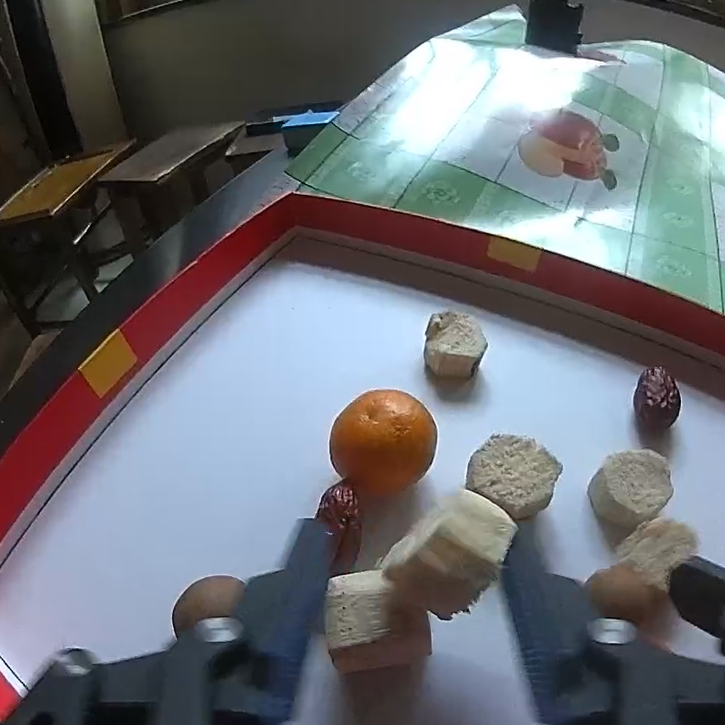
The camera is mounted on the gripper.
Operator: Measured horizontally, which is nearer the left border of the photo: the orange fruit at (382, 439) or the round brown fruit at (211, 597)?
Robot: the round brown fruit
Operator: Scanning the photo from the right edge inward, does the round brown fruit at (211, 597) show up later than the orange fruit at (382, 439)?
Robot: yes
